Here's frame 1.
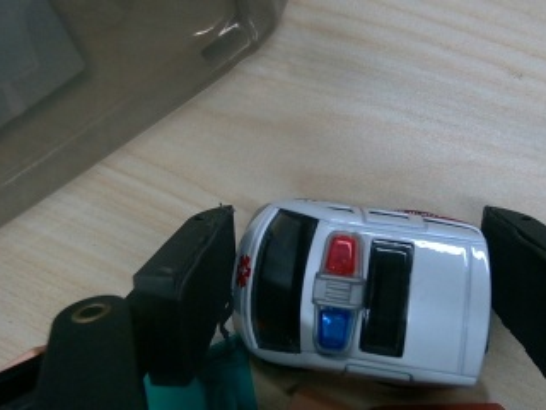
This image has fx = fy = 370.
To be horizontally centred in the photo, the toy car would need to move left.
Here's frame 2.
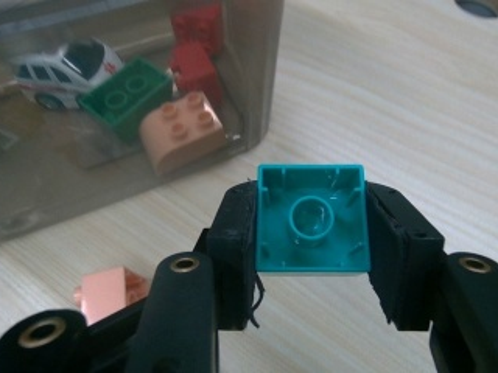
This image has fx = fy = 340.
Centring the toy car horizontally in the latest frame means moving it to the right.
